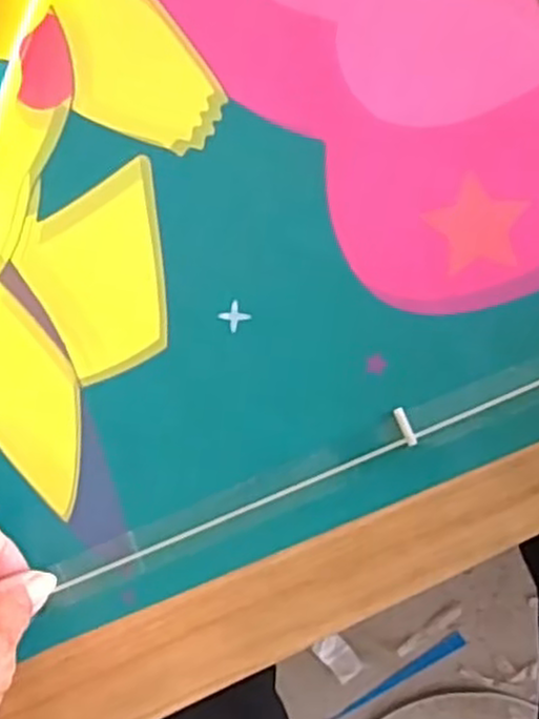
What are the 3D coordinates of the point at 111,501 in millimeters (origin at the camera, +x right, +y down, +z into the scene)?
(-69, 62, 332)

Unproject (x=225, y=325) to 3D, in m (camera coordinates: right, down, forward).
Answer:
(-0.019, -0.015, 0.338)

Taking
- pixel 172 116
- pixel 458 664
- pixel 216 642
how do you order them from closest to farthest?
pixel 216 642 → pixel 172 116 → pixel 458 664

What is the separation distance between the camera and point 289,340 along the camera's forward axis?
13.17 inches

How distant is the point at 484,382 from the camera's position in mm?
318

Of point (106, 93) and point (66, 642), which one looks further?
point (106, 93)

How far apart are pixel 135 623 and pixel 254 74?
24.8 cm

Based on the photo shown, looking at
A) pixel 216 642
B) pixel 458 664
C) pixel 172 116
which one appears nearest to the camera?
pixel 216 642

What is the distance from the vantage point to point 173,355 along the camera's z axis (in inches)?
13.34

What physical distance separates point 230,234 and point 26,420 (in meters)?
0.122

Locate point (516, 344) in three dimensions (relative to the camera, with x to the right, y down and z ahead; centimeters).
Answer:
(10.6, -0.7, 32.0)

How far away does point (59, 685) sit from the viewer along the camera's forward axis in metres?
0.322

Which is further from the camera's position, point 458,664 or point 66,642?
point 458,664

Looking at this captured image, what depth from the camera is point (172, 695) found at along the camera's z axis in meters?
0.318

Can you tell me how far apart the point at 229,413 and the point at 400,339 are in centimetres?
8.2

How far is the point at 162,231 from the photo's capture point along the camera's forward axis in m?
0.346

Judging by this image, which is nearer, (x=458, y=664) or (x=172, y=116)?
(x=172, y=116)

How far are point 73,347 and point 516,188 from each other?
208 mm

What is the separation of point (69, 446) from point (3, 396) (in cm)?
3.8

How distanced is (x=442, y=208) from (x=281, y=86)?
0.301 ft

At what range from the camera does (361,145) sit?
1.115ft

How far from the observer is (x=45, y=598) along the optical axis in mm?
323

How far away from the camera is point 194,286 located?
34.1cm
